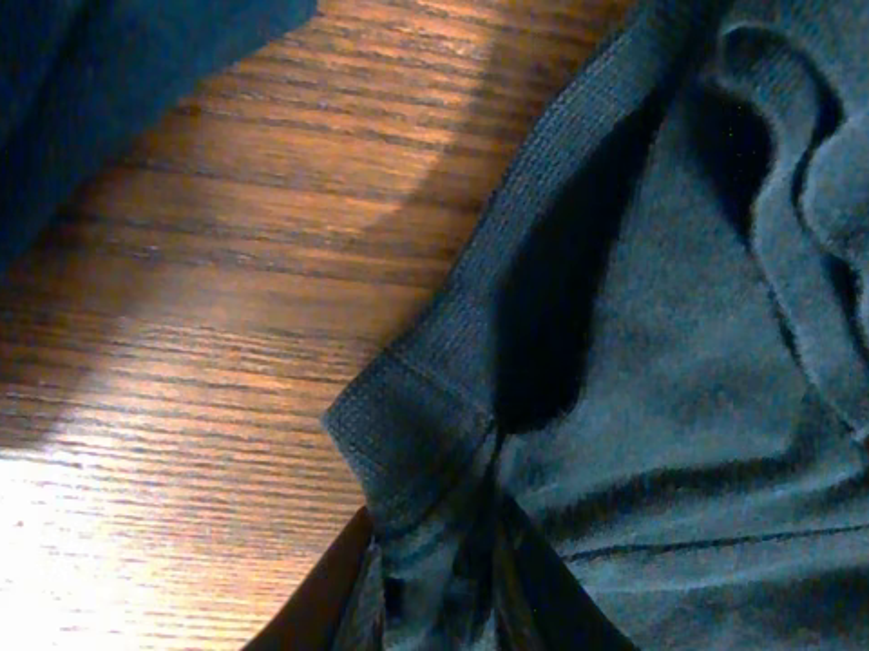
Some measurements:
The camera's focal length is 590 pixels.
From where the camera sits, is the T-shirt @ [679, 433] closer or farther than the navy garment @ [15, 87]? farther
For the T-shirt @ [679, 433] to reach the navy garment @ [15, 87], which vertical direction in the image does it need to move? up
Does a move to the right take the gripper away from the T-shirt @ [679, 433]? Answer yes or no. No.
